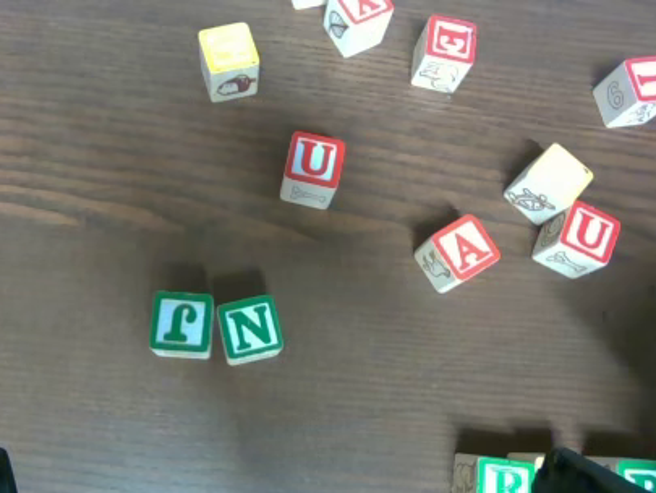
- Moving from the red-lettered cube at (457, 252) to the green-lettered cube at (185, 310), does the horizontal pixel coordinate increase?
- no
- Knock the red-lettered cube at (457, 252) into the yellow block at (227, 42): which way does the yellow block at (227, 42) go on camera, left or right?
- left
- Which direction of camera yaw, left or right, would take the green-lettered cube at (185, 310) farther from the middle of the image?
- right
